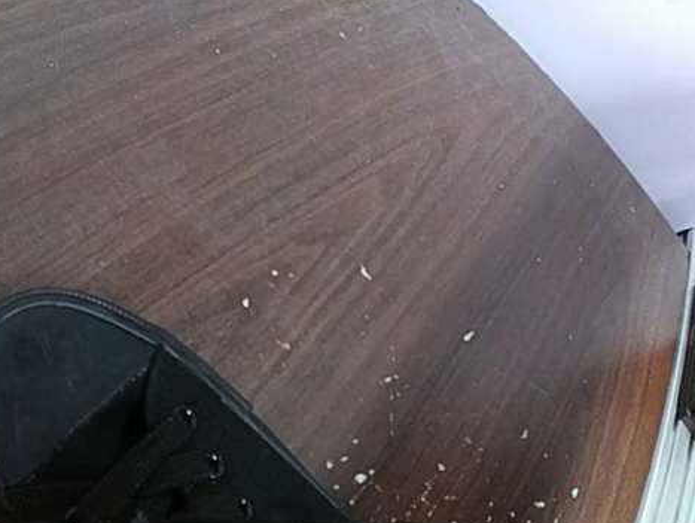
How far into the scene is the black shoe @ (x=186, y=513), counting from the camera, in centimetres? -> 12.9
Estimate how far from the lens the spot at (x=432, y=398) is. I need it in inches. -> 9.4
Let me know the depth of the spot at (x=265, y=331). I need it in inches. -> 8.5
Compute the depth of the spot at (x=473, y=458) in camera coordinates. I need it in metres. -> 0.233
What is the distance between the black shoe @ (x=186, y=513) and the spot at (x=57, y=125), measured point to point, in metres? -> 0.186
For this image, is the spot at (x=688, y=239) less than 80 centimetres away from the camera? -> Yep.
